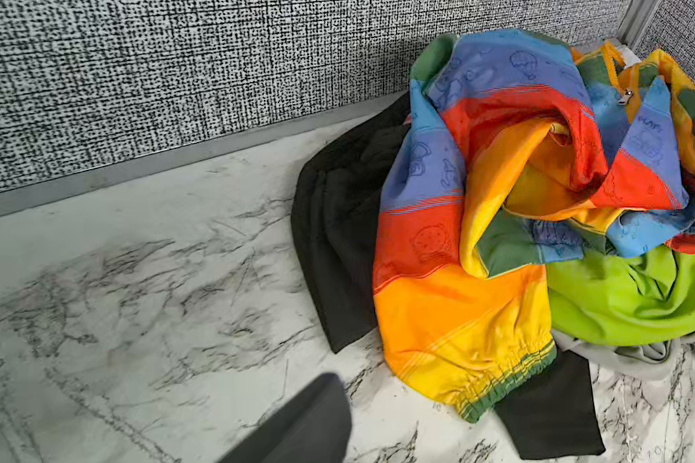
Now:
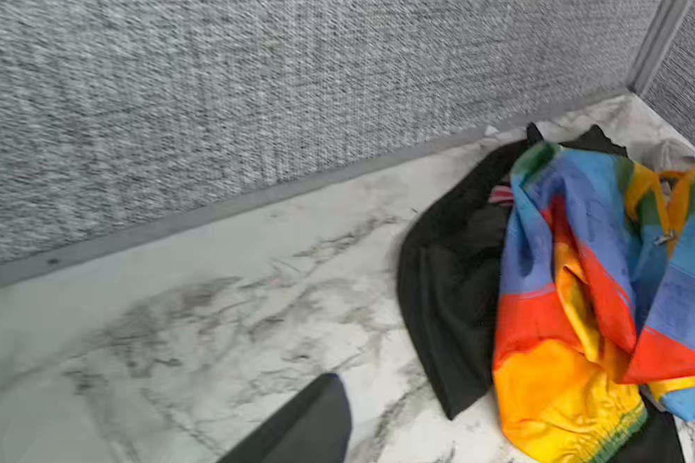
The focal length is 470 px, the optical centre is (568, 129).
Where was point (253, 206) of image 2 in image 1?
[192, 160]
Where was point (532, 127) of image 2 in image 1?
hidden
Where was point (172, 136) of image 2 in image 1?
[84, 77]
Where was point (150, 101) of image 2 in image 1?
[49, 34]
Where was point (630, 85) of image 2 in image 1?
[622, 38]
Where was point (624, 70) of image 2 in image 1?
[616, 20]
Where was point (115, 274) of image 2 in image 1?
[18, 236]
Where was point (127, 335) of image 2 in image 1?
[31, 307]
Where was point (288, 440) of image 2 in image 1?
on the gripper
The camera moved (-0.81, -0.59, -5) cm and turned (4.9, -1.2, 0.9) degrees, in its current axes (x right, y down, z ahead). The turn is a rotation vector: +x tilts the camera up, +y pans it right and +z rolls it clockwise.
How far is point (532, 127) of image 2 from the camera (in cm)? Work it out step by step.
In image 1: hidden, so can't triangulate
Estimated depth ≈ 65.4 cm
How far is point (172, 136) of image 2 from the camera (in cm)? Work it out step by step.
In image 1: (84, 77)
Lens distortion: small
Without the rotation = (84, 77) rotated by (-4.9, 1.2, -0.9) degrees = (106, 125)
Shift in x = 106 - 172 = -66 px
Pixels from centre = 106 - 568 = -462 px
Depth = (focal length × move right - pixels from centre × move ahead) / shift = (470 × (-0.81) - (-462) × (-5)) / (-66) = (-380.7 - 2310) / (-66) = -2690.7 / (-66) = 40.8 cm
